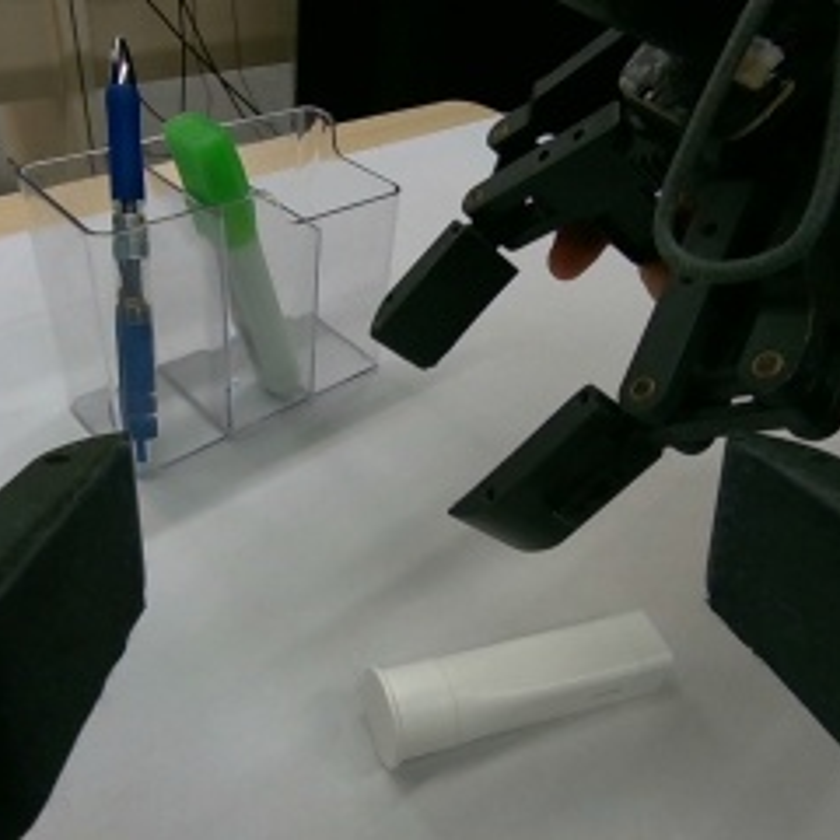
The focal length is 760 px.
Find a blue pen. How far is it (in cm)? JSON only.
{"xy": [131, 246], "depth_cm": 22.8}
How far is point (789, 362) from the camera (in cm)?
12.3
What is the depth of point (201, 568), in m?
0.26
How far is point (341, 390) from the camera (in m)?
0.34
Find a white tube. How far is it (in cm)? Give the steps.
Location: (519, 684)
Opposite edges: (370, 725), (661, 636)
Span in the image = sqrt((661 - 370)^2 + (725 - 636)^2) = 304 px
True span ≈ 9.1 cm
Depth = focal length * true span / span in the image = 760 * 9.1 / 304 = 22.8 cm
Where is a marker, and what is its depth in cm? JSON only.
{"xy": [229, 239], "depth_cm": 25.1}
